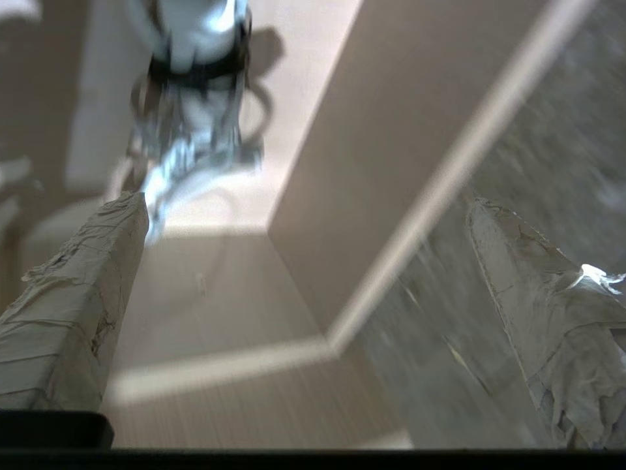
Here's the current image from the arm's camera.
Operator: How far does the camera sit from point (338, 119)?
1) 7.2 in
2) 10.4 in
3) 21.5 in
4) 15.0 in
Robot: 2) 10.4 in
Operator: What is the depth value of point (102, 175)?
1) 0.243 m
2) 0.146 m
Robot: 1) 0.243 m
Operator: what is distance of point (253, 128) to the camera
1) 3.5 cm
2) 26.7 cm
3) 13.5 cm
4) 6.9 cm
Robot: 2) 26.7 cm
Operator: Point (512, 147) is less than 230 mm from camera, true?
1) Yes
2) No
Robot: 2) No
